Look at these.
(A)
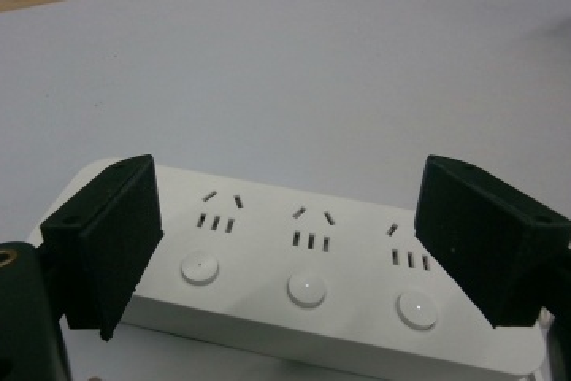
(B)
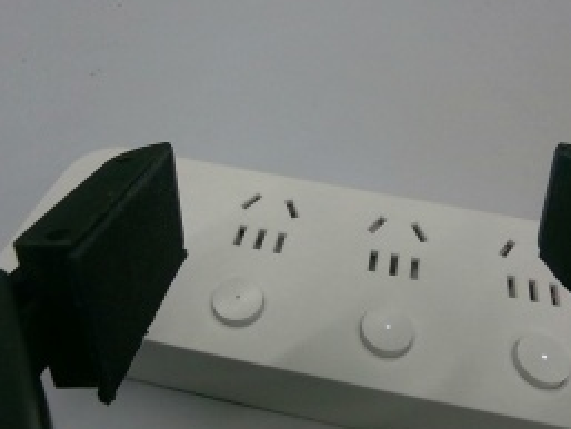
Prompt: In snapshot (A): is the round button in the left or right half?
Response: Right.

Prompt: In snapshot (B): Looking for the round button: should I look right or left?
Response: Right.

